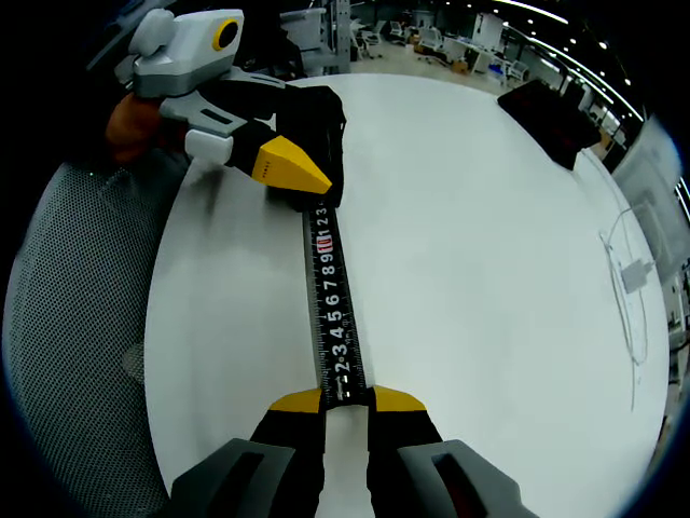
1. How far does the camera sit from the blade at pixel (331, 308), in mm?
123 mm.
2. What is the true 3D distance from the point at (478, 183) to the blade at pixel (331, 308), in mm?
195 mm.
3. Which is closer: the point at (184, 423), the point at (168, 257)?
The point at (184, 423).
